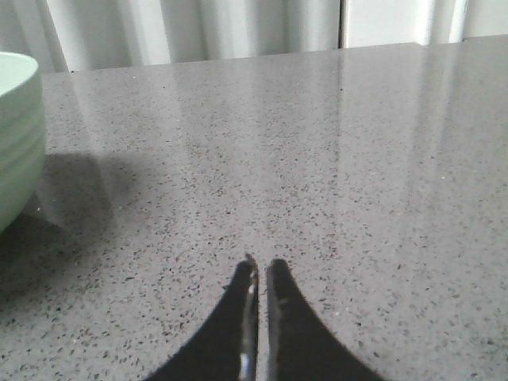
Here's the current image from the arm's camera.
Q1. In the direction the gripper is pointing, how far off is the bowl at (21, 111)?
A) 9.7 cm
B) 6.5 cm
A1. A

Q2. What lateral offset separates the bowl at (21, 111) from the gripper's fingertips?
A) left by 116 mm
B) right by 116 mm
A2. A

